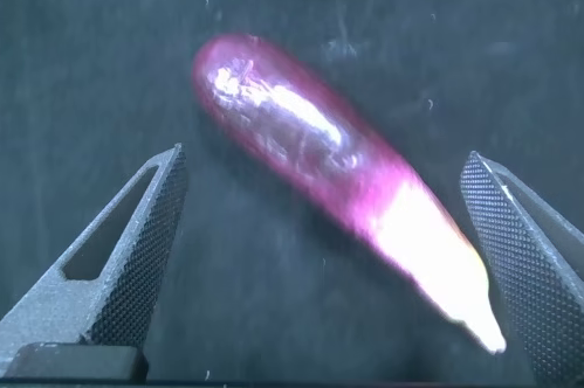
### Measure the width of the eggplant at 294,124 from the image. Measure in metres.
0.035 m

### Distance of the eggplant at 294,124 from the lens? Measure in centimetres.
14.5 cm

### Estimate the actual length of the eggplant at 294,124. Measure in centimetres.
14.8 cm

